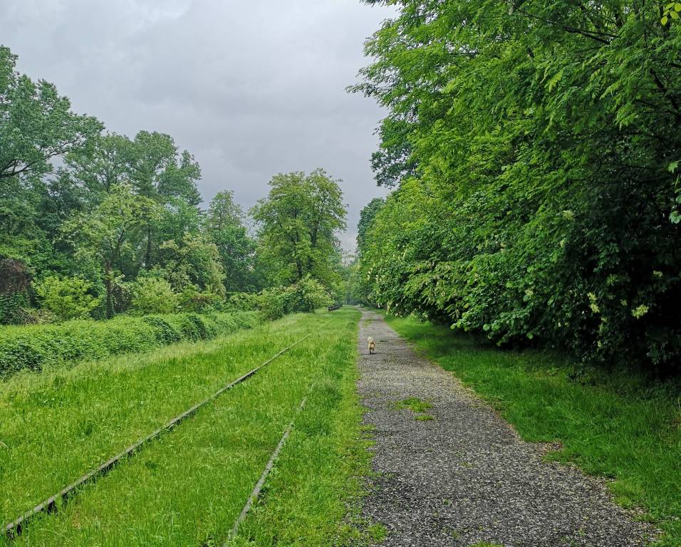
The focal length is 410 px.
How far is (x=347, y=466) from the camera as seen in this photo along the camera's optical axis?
479cm

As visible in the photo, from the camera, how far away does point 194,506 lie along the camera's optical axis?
3691 mm

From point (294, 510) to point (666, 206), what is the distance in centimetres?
586

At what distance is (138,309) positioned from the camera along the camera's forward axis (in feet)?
101

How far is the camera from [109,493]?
13.1 feet

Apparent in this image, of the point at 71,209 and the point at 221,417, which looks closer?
the point at 221,417

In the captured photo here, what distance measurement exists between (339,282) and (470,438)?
130ft

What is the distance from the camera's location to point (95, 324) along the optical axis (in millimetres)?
16969

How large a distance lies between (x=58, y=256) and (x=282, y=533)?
41.0 meters

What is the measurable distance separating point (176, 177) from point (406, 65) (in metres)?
61.4

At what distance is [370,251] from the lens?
2403 centimetres

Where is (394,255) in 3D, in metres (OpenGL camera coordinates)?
(2.01, 0.67, -15.02)

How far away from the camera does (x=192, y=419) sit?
632 centimetres

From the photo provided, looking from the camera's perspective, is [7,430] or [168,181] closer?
[7,430]

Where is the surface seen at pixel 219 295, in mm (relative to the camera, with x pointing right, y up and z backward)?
(-12004, -2160, -40594)

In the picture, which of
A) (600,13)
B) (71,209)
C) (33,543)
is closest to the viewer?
(33,543)

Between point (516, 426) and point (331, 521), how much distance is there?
3709 mm

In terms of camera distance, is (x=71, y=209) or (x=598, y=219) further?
(x=71, y=209)

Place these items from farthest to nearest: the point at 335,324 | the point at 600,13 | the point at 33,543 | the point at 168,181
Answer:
the point at 168,181 → the point at 335,324 → the point at 600,13 → the point at 33,543

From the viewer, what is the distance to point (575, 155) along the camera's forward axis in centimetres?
525

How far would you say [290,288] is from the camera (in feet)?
129

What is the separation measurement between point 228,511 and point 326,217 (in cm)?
4108

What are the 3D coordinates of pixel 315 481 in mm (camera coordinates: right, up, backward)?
(-257, -2173, -4273)
